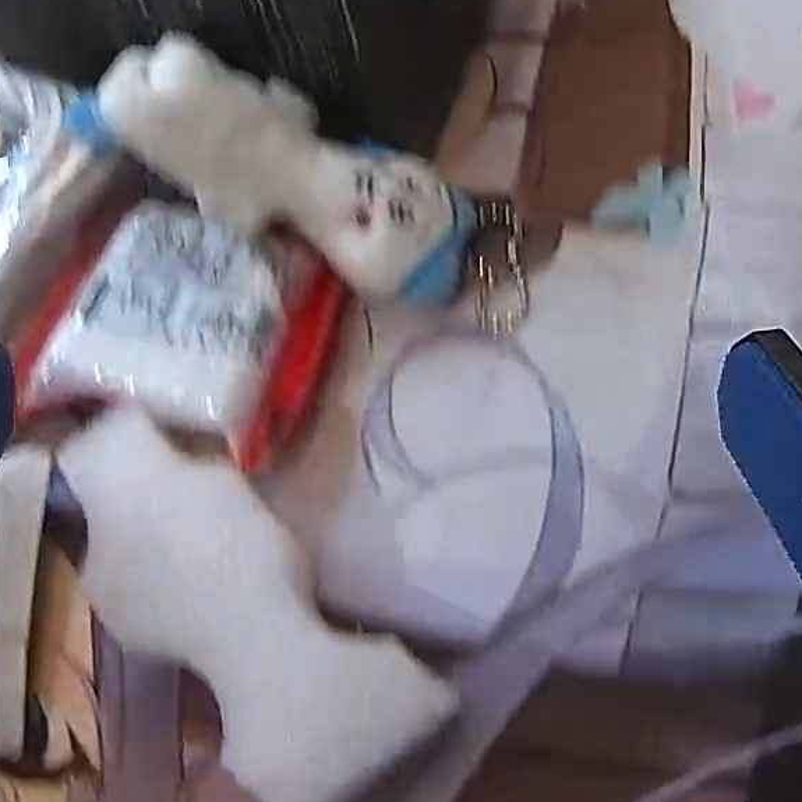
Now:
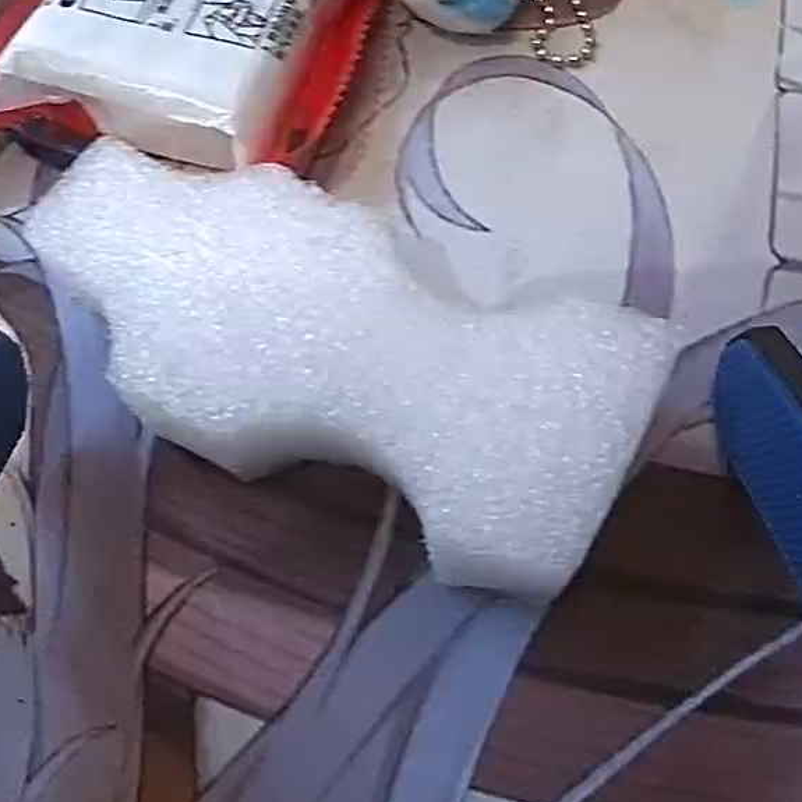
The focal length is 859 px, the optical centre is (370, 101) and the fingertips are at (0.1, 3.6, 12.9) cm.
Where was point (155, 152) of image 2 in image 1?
[168, 432]
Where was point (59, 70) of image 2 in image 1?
[86, 378]
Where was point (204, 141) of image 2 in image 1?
[203, 429]
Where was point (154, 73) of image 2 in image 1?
[159, 378]
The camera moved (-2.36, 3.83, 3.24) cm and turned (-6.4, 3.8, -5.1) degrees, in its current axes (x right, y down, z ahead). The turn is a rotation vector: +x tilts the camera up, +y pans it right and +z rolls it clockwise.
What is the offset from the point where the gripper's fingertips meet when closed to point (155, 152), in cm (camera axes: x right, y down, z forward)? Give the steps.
Same point in image 1: (168, 432)
Lens distortion: too large to triangulate
Estimated depth ≈ 13.9 cm
Right of the camera = (x - centre x) × depth / focal length = (155 - 370) × 13.9 / 859 = -3.5 cm
Down from the camera = (y - centre y) × depth / focal length = (152 - 101) × 13.9 / 859 = 0.8 cm
From the fingertips = (right, down, depth) - fingertips = (-3.5, 0.8, 13.9) - (0.1, 3.6, 12.9) = (-3.6, -2.8, 1.0) cm
Between the fingers? no
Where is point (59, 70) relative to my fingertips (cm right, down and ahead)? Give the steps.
Same point in image 1: (86, 378)
Lens distortion: too large to triangulate
Estimated depth ≈ 13.6 cm
Right of the camera ≈ -5.2 cm
Down from the camera ≈ -0.5 cm
From the fingertips = (right, down, depth) - fingertips = (-5.2, -0.5, 13.6) - (0.1, 3.6, 12.9) = (-5.3, -4.1, 0.7) cm
Between the fingers? no
